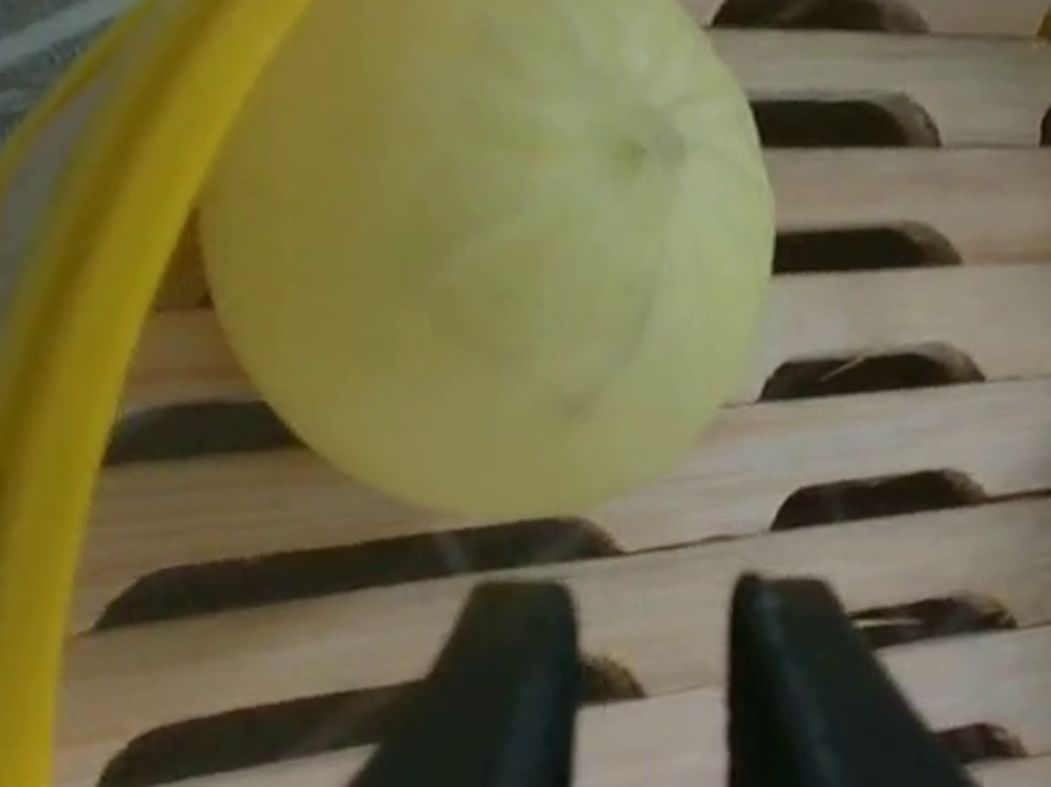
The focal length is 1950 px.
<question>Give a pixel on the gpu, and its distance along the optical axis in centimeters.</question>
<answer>not visible</answer>
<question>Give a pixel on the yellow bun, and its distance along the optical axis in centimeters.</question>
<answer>column 483, row 215, 15.1 centimeters</answer>
